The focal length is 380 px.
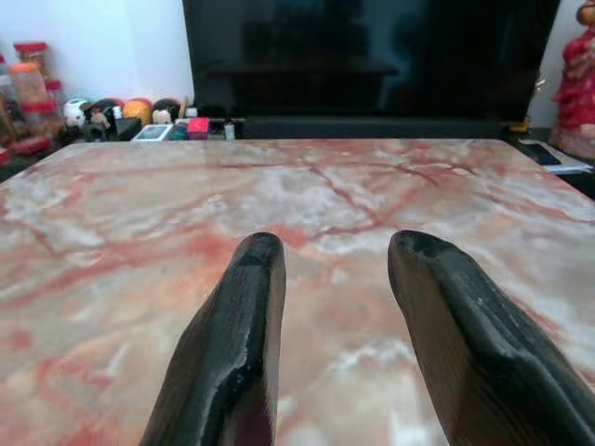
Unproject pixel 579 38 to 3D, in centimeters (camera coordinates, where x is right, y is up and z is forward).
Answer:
(78.3, 49.8, 102.6)

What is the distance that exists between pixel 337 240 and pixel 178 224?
0.622 ft

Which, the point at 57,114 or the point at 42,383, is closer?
the point at 42,383

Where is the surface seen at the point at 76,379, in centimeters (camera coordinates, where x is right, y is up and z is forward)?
(-15.3, -11.3, 26.2)

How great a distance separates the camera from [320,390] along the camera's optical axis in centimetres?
25.0

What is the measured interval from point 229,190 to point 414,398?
366 mm

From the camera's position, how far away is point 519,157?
2.084ft

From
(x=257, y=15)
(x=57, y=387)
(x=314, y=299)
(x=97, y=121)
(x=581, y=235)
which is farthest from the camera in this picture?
(x=97, y=121)

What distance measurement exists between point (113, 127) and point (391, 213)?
44.48 inches

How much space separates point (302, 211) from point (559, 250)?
0.283m

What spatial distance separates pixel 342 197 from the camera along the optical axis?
0.503 metres

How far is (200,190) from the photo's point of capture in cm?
53.2

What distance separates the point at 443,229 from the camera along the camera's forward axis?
1.397 ft

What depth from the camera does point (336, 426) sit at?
0.748 feet

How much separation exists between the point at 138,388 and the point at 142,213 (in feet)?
0.874

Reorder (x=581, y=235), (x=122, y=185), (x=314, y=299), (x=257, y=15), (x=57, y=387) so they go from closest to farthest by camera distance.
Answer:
1. (x=57, y=387)
2. (x=314, y=299)
3. (x=581, y=235)
4. (x=122, y=185)
5. (x=257, y=15)

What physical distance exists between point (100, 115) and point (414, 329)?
137.8 cm

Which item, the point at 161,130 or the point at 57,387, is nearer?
the point at 57,387

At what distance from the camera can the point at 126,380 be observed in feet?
0.856

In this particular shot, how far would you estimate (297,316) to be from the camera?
311 mm

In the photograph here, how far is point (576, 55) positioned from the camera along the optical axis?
101.5 cm

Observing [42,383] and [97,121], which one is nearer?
[42,383]

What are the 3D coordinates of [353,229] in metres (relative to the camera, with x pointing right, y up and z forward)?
(0.066, -0.012, 0.428)
